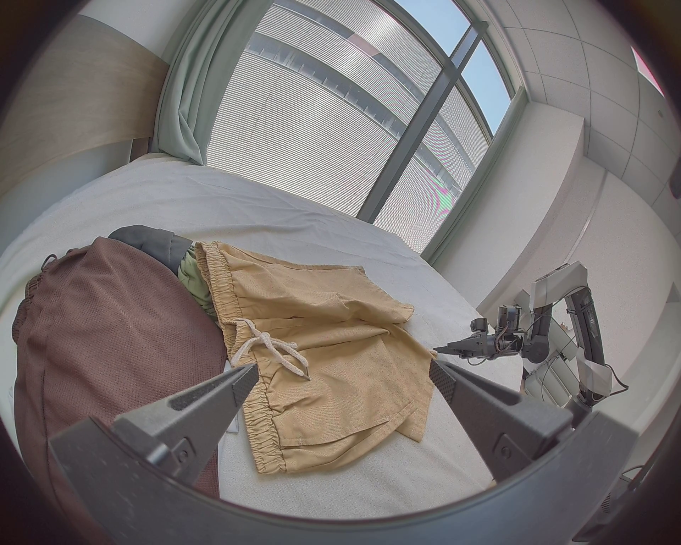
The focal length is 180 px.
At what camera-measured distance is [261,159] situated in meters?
0.968

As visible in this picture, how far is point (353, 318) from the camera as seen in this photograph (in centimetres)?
34.5

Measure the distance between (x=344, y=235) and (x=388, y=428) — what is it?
2.523ft

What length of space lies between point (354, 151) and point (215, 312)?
1393 millimetres

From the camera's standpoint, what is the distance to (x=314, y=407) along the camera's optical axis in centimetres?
19.7

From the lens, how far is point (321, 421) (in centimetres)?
18.4

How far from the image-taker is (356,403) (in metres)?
0.223

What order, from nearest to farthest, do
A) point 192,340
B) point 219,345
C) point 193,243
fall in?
point 192,340 < point 219,345 < point 193,243

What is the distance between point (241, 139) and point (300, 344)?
3.845 ft

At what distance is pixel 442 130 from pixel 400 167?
1.938 feet

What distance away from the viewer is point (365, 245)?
2.923 ft

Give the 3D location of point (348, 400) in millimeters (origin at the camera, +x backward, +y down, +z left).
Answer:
(-225, 176, -12)

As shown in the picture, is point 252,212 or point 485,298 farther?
point 485,298

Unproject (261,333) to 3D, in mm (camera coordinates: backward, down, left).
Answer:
(-213, 75, 98)

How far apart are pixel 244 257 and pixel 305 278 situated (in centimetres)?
14.5

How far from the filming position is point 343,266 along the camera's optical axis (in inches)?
21.58

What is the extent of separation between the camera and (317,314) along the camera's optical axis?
281mm

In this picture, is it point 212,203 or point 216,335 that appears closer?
point 216,335

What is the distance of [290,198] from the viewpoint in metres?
0.972

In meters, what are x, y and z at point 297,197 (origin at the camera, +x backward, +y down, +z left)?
(-1.067, -0.468, 0.266)

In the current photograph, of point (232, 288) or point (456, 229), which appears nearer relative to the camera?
point (232, 288)

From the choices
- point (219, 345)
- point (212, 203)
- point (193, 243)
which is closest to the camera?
point (219, 345)

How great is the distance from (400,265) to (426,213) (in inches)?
45.79
